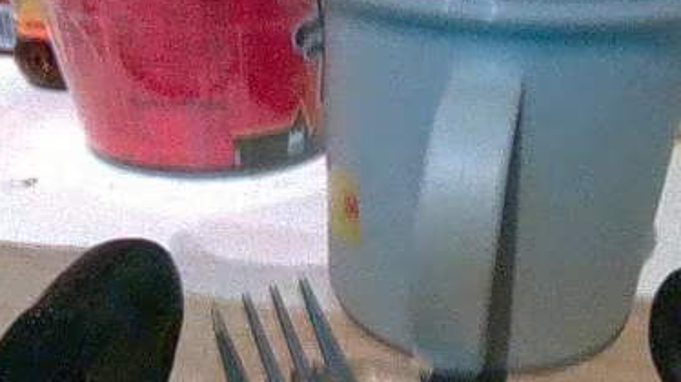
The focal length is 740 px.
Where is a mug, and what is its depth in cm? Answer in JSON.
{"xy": [508, 79], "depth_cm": 11.5}
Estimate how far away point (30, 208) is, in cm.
23.1
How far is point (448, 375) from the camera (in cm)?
13.4
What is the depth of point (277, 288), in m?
0.187
